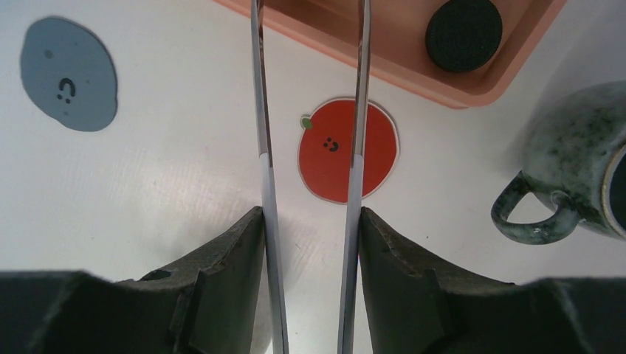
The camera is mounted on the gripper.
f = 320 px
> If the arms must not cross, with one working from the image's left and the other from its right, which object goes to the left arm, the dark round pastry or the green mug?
the dark round pastry
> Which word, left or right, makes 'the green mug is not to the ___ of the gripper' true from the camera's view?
left
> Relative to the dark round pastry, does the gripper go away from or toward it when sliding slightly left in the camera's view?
away from
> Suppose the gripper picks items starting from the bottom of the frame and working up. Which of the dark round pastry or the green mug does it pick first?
the green mug
